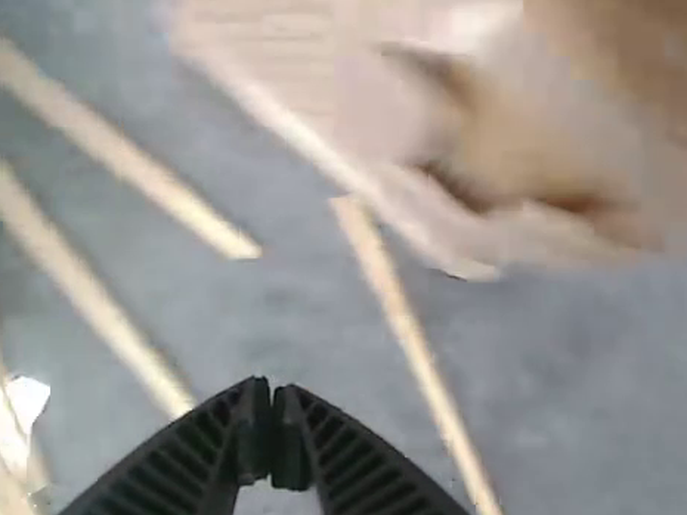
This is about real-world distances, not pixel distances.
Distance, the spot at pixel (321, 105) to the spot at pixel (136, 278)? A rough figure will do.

Estimated: 0.09 m.

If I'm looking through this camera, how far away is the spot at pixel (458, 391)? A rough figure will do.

Around 0.23 m.

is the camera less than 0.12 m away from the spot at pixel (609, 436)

nope

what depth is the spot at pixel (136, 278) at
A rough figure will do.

0.22 m from the camera.

